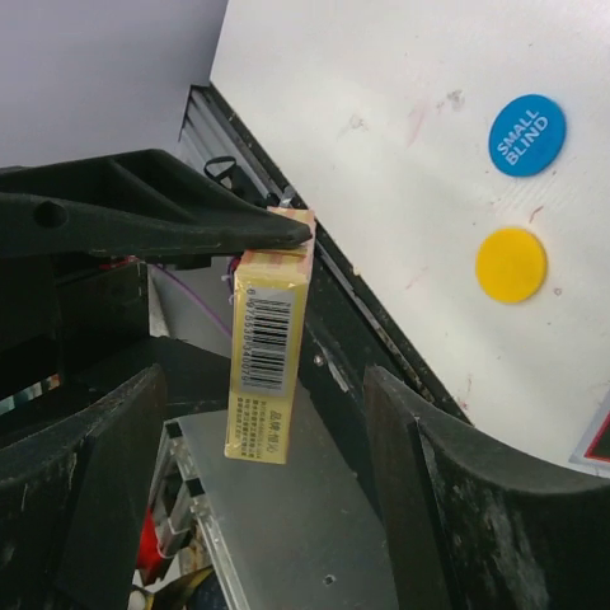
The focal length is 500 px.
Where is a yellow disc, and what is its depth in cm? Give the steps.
Pixel: (512, 261)
Opposite edges: (510, 228), (510, 303)
Size in the image = 303 − 228 = 75 px
True size ≈ 5.0 cm
Depth = focal length × true size / size in the image = 500 × 5.0 / 75 = 33.3 cm
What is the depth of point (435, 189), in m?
0.38
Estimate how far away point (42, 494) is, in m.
0.07
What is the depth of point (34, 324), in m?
0.18
